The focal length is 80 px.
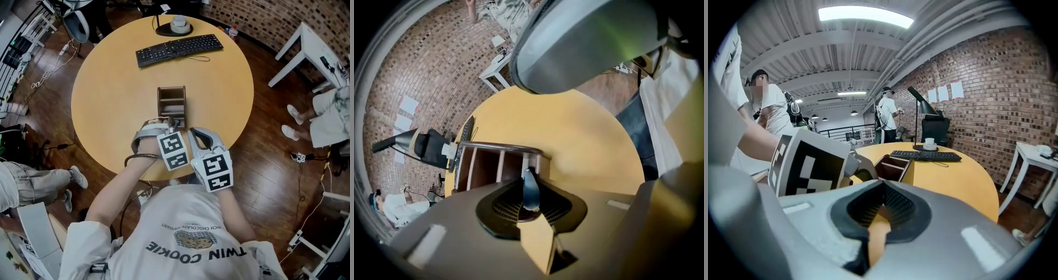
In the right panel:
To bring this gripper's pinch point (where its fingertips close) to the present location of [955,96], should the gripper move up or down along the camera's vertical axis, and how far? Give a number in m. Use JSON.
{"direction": "up", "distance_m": 0.810}

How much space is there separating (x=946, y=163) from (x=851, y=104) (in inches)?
212.04

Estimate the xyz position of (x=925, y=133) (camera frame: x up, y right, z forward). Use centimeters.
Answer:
(11.6, 78.5, 145.2)

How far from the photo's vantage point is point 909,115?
2394 mm

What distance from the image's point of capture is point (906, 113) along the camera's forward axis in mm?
2502

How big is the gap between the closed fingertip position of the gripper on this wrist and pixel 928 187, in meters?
0.272

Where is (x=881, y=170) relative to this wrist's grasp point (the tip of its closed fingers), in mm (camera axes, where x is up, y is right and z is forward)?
(-54, -2, 163)

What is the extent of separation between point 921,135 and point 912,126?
444mm

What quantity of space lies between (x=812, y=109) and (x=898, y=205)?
631.5cm

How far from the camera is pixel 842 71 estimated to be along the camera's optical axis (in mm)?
2199

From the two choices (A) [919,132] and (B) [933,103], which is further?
(A) [919,132]

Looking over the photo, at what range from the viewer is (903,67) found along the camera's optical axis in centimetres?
209.6

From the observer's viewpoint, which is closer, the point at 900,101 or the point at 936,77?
the point at 936,77

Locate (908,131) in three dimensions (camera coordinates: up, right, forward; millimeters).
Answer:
(257, 796, 2637)

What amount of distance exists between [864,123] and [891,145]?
447.1cm

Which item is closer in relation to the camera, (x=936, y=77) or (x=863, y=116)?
(x=936, y=77)

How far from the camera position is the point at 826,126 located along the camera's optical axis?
457.5 centimetres

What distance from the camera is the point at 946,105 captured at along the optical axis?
1311 millimetres

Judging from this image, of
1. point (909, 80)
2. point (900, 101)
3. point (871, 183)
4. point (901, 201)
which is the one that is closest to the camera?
point (901, 201)

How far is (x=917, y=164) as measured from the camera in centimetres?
44.9

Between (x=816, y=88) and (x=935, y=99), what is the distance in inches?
183.49

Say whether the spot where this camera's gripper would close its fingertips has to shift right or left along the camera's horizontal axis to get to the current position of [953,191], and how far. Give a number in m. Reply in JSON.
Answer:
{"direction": "right", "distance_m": 0.259}

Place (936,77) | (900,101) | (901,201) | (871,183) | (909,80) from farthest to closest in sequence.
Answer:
(900,101) → (909,80) → (936,77) → (871,183) → (901,201)

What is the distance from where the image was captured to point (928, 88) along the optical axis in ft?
5.144

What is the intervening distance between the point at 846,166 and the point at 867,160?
0.244 ft

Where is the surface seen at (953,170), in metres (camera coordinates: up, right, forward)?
(-0.156, 0.353, 0.327)

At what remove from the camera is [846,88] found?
11.738ft
